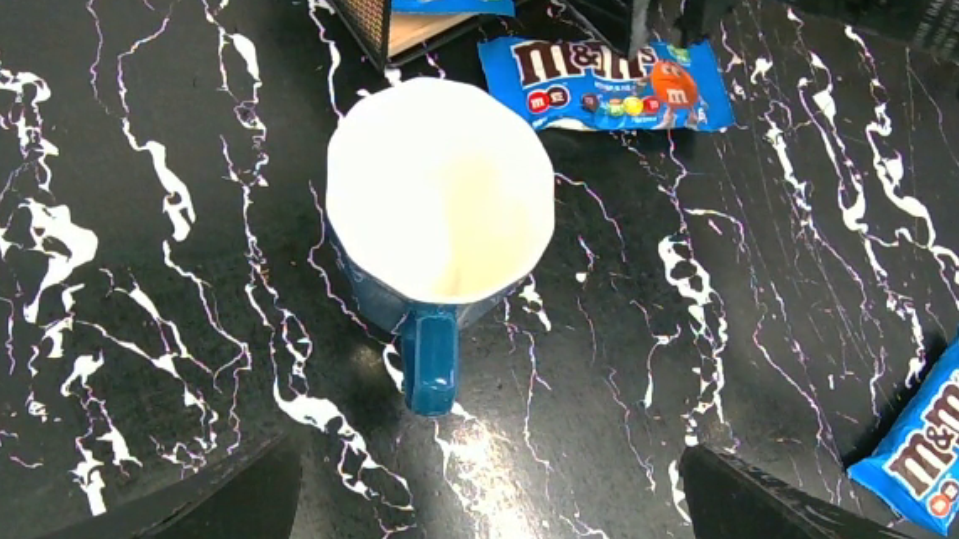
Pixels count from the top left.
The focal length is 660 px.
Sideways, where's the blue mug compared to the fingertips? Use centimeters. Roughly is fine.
left 2 cm
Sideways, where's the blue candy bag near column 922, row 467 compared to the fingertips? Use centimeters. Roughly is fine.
right 24 cm
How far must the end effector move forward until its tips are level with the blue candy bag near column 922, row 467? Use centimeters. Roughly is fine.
11 cm
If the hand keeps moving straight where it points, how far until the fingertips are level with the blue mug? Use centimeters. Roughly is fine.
12 cm
